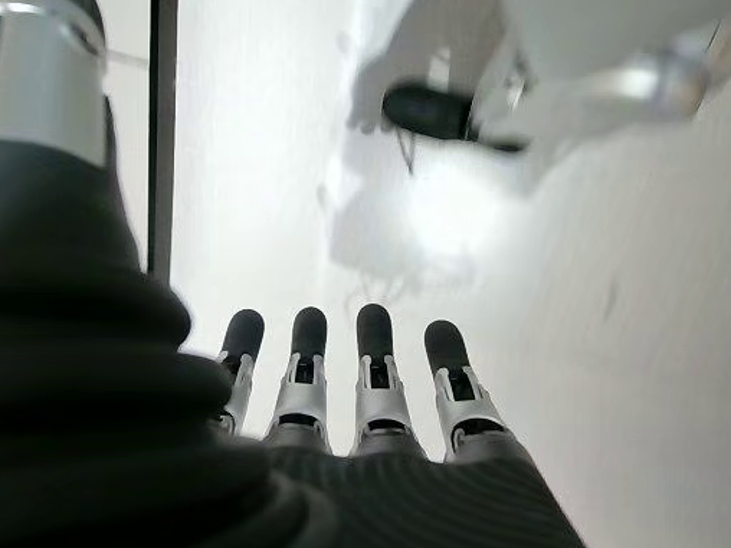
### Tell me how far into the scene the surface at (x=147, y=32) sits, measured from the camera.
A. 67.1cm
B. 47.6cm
B. 47.6cm

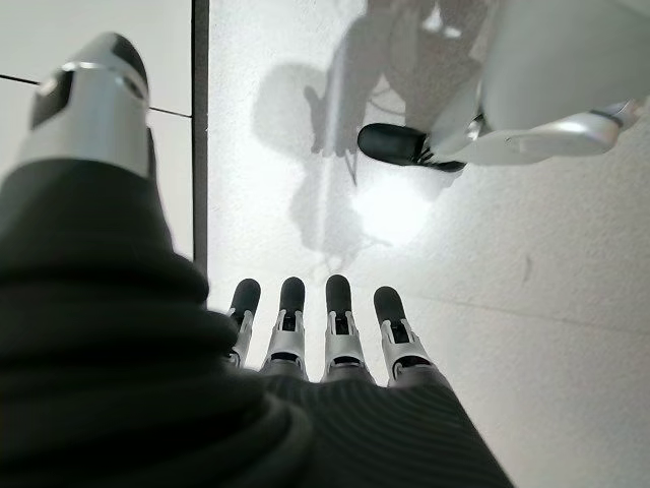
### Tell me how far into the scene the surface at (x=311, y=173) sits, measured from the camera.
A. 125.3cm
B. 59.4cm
B. 59.4cm

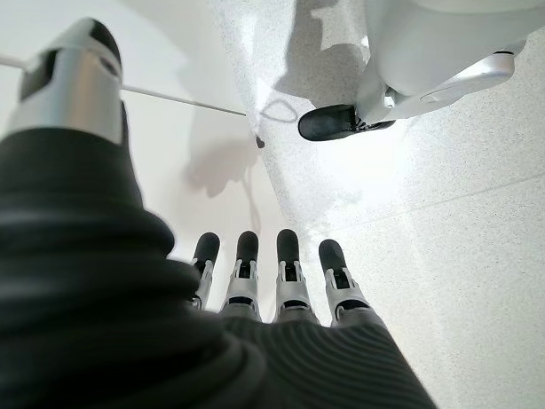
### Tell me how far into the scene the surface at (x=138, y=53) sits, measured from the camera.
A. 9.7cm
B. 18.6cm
B. 18.6cm

